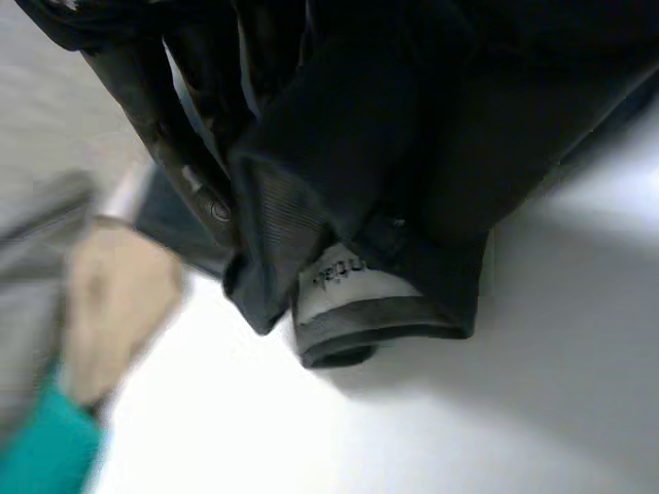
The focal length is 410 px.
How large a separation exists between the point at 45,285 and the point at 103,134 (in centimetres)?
33.5

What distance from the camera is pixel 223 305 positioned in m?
0.240

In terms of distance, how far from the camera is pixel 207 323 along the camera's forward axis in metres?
0.239

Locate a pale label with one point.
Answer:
(345, 282)

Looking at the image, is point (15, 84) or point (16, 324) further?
point (15, 84)

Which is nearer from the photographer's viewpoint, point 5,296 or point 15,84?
point 5,296

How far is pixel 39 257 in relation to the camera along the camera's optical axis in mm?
355

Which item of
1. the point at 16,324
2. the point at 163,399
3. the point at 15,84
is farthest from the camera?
the point at 15,84

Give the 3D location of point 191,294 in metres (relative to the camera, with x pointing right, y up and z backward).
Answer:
(-0.092, -0.029, -0.265)

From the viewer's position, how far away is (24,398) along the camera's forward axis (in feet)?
0.891

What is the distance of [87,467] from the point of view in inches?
9.06

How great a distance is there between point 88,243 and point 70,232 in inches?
1.11

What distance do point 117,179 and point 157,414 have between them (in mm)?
505

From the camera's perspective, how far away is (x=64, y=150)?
572 mm

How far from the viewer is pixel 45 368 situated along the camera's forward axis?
0.293 m

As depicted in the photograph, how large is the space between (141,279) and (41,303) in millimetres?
102

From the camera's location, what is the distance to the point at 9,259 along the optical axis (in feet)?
1.121

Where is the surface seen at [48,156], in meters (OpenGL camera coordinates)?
(-0.396, 0.132, -0.564)
